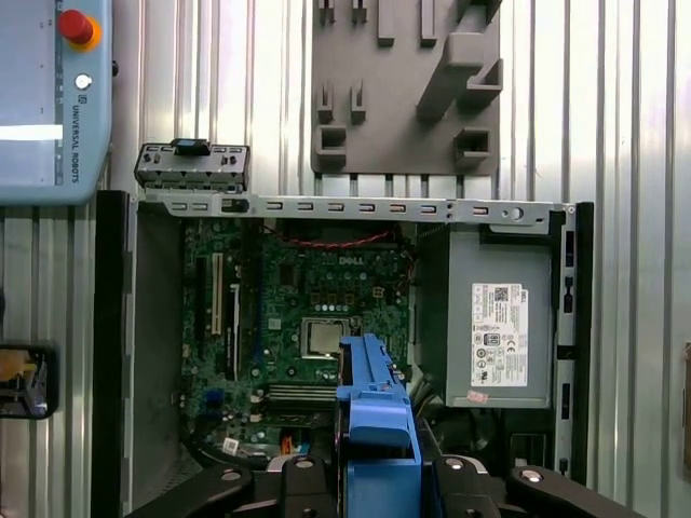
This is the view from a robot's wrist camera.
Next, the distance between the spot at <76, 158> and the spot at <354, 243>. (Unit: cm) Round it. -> 30
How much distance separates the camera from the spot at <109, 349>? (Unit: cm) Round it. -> 30
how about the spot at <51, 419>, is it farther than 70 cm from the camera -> nope
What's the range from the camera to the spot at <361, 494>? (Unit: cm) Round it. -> 11
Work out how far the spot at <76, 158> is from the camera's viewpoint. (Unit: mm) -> 432
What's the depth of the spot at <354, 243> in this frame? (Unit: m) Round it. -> 0.44
